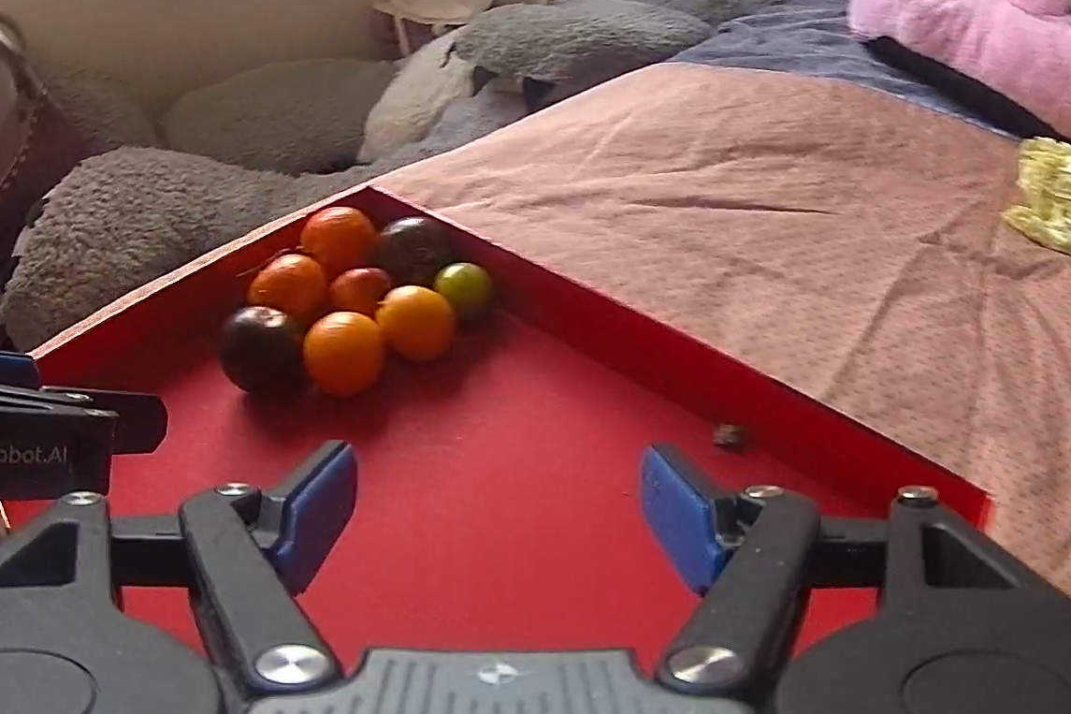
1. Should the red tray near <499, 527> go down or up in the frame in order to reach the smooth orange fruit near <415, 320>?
Up
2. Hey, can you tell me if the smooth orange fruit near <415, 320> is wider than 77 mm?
No
